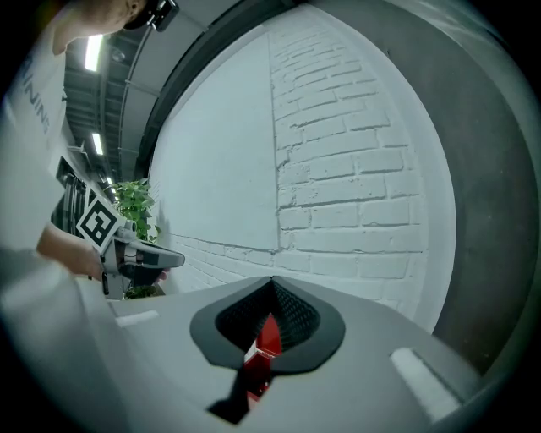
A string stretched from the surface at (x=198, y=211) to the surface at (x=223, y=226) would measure 0.25 metres.
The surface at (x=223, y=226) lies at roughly 0.52 metres from the camera.
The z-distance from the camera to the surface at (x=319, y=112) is 0.31 metres.
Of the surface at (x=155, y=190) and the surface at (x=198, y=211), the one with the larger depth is the surface at (x=155, y=190).
